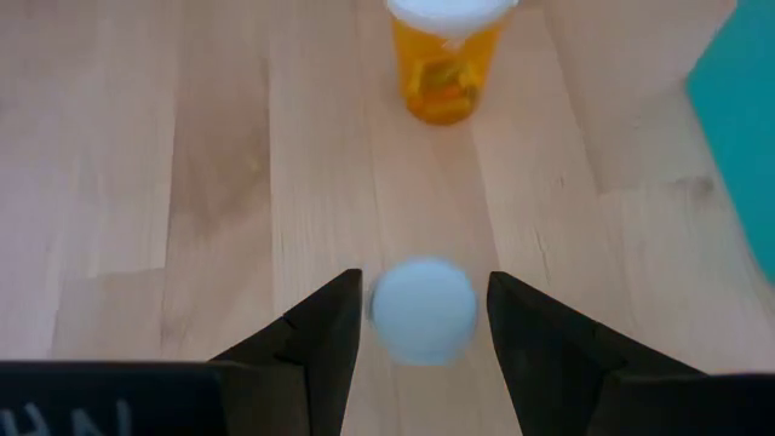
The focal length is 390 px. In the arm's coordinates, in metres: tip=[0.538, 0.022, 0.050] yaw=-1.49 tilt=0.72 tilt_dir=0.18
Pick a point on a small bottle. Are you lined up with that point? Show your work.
Small bottle: pixel (445, 29)
Going straight down, the gripper lands at: (427, 315)
Error right in the image ≈ 0.009 m
Error up in the image ≈ 0.084 m
Image right, in the arm's axes = (cos(yaw), sin(yaw)) = (cos(-1.49), sin(-1.49)) = (0.081, -0.997)
Image up, in the arm's axes = (-sin(yaw), cos(yaw)) = (0.997, 0.081)
Move = error right · image right + error up · image up = 0.009 · (0.081, -0.997) + 0.084 · (0.997, 0.081) = (0.084, -0.002) m
Target = tip + move = (0.538, 0.022) + (0.084, -0.002) = (0.622, 0.020) m
Length of the move = √(0.084² + (-0.002)²) = 0.084 m
Lined up (within 0.02 m)? 0.084 ≥ 0.02, so no
